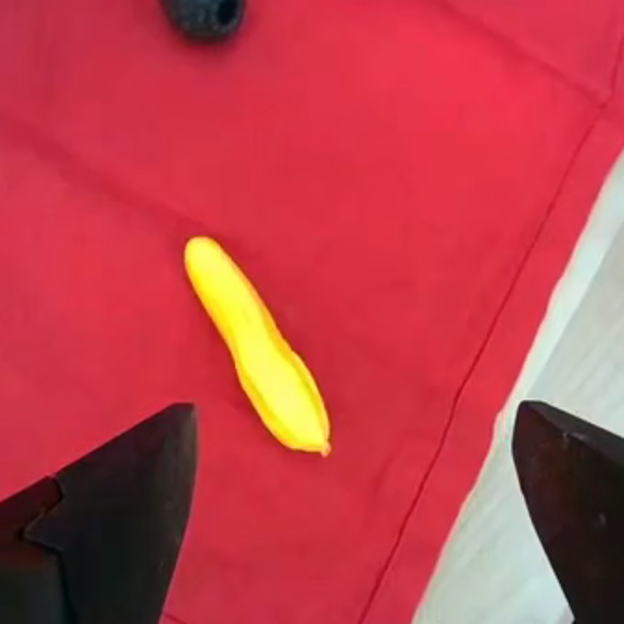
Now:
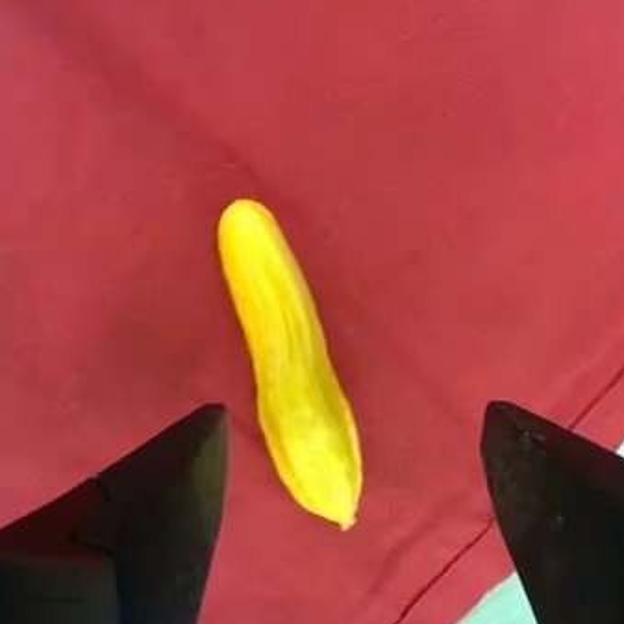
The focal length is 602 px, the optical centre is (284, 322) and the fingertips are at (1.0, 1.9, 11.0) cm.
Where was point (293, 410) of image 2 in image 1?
[262, 371]
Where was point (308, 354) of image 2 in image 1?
[262, 329]
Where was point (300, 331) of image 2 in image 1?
[253, 314]
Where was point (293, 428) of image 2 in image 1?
[265, 385]
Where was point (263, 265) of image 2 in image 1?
[219, 276]
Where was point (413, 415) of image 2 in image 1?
[355, 365]
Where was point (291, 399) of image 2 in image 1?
[258, 362]
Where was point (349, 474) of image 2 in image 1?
[317, 414]
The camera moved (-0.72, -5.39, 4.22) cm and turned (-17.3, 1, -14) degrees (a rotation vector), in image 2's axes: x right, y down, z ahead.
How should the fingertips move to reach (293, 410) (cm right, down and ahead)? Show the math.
In image 1: (262, 371)
Lens distortion: small
With the camera's turn undone = (262, 371) rotated by (17.3, -1, 14) degrees = (262, 180)
Parallax in y = 180 − 410 = -230 px
Pixels from centre = 180 − 322 = -142 px
Depth = (focal length × move down − pixels from centre × move ahead) / parallax = (602 × (-5.39) − (-142) × 4.22) / (-230) = (-3244.78 − (-599.24)) / (-230) = -2645.54 / (-230) = 11.5 cm
Right of the camera = (x − centre x) × depth / focal length = (293 − 284) × 11.5 / 602 = 0.2 cm
Down from the camera = (y − centre y) × depth / focal length = (410 − 322) × 11.5 / 602 = 1.7 cm
Offset = (right, down, depth) − fingertips = (0.2, 1.7, 11.5) − (1.0, 1.9, 11.0) = (-0.8, -0.2, 0.5) cm
Between the fingers? maybe
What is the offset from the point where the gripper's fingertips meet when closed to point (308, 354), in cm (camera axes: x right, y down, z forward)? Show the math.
In image 1: (262, 329)
Lens distortion: small
With the camera's turn undone = (262, 329) rotated by (17.3, -1, 14) degrees = (272, 137)
Parallax in y = 137 − 354 = -217 px
Pixels from centre = 137 − 322 = -185 px
Depth = (focal length × move down − pixels from centre × move ahead) / parallax = (602 × (-5.39) − (-185) × 4.22) / (-217) = (-3244.78 − (-780.7)) / (-217) = -2464.08 / (-217) = 11.4 cm
Right of the camera = (x − centre x) × depth / focal length = (308 − 284) × 11.4 / 602 = 0.5 cm
Down from the camera = (y − centre y) × depth / focal length = (354 − 322) × 11.4 / 602 = 0.6 cm
Offset = (right, down, depth) − fingertips = (0.5, 0.6, 11.4) − (1.0, 1.9, 11.0) = (-0.5, -1.3, 0.4) cm
Between the fingers? maybe
